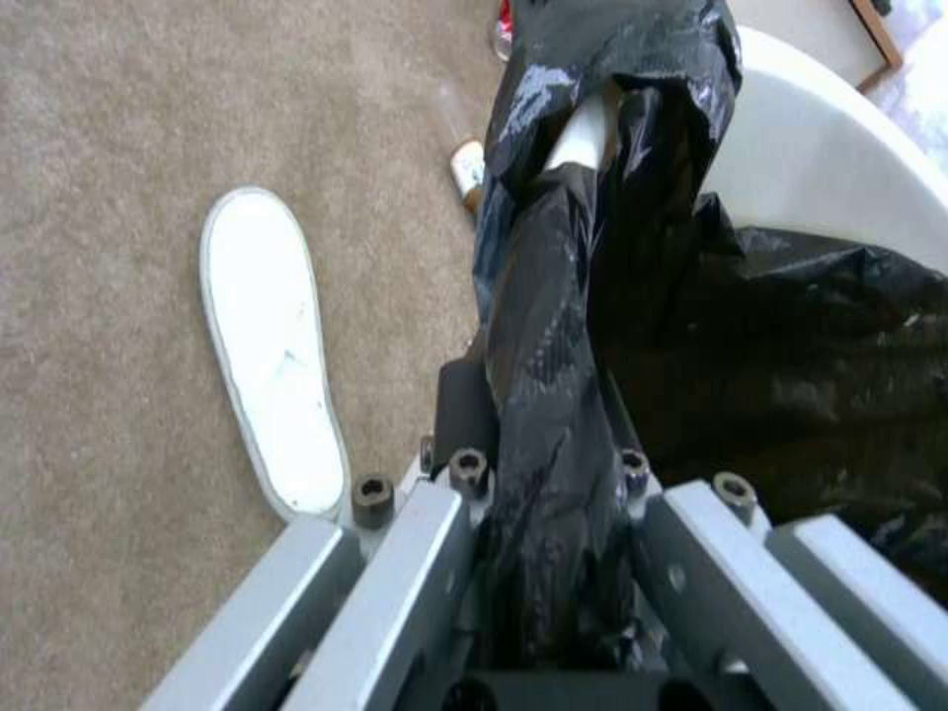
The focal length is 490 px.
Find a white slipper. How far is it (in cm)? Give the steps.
Pixel: (258, 282)
Endpoints: (221, 364), (322, 346)
Span in the image = √((322 - 221)² + (364 - 346)²) = 103 px
True span ≈ 9.4 cm
Distance = focal length · true span / span in the image = 490 · 9.4 / 103 = 44.7 cm
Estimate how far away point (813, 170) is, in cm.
18.4
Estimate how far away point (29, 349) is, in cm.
37.9
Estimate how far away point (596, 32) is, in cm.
11.1
